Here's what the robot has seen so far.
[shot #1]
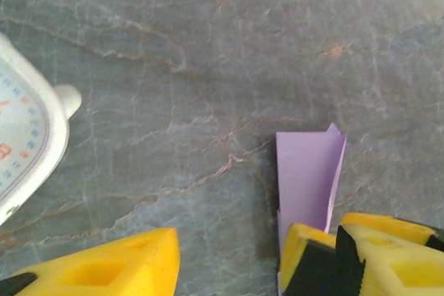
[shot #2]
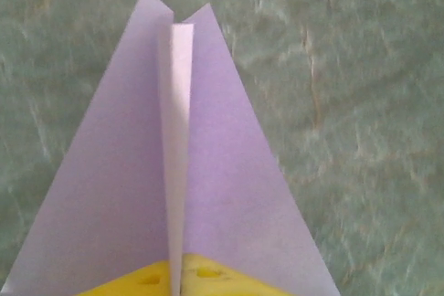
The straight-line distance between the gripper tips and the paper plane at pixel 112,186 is 3 centimetres.
